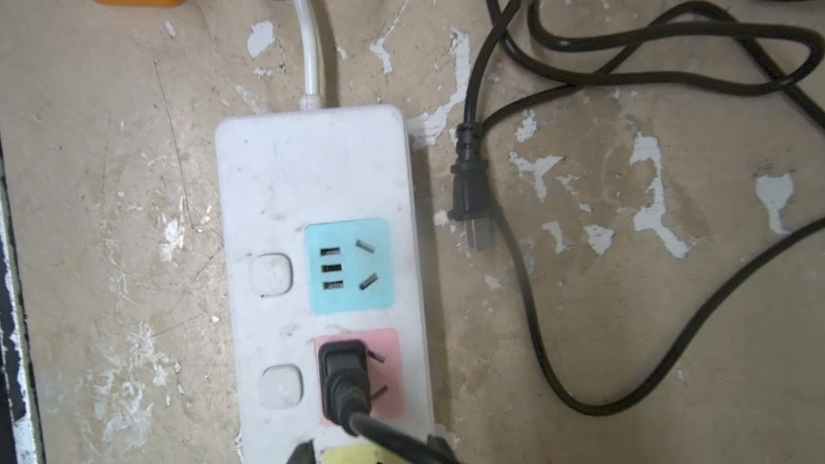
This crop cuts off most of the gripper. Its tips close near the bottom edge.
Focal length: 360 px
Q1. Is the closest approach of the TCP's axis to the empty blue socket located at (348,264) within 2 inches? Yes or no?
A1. Yes.

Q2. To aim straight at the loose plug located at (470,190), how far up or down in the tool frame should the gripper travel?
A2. Up 1.7 inches.

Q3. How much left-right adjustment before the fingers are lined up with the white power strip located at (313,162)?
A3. Left 0.9 inches.

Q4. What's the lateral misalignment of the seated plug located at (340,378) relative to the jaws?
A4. Left 0.4 inches.

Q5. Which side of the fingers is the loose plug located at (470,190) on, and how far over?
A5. Right 1.7 inches.

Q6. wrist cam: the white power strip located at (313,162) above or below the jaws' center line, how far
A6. Up 2.2 inches.

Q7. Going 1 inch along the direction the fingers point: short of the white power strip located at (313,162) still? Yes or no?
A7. Yes.

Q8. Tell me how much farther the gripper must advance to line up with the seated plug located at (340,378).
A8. 1.1 inches.

